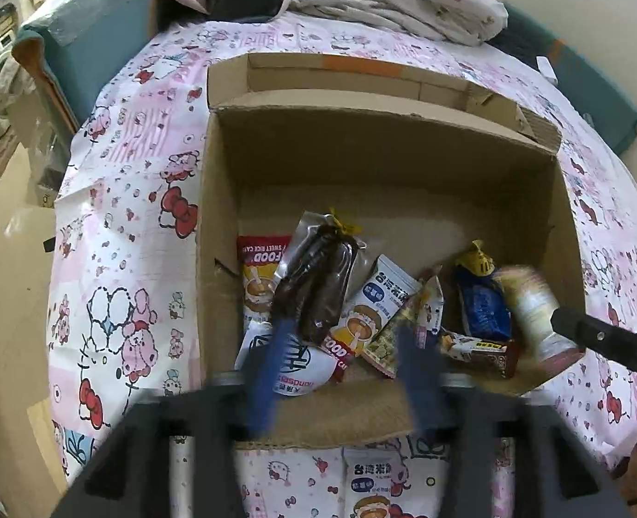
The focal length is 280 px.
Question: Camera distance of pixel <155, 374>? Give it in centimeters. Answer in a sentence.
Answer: Measured from the camera, pixel <155, 374> is 19.5 cm away.

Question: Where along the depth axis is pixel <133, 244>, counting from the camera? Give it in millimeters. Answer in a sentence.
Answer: Along the camera's viewing axis, pixel <133, 244> is 243 mm out.

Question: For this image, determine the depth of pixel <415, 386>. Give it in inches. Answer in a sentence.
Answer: The camera is separated from pixel <415, 386> by 3.2 in.

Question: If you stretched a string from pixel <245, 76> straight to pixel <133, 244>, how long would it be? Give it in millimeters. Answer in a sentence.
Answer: Taking depth into account, pixel <245, 76> and pixel <133, 244> are 208 mm apart.

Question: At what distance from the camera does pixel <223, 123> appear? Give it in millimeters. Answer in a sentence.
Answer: The range from the camera to pixel <223, 123> is 149 mm.

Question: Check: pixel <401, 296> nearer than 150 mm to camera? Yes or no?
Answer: no

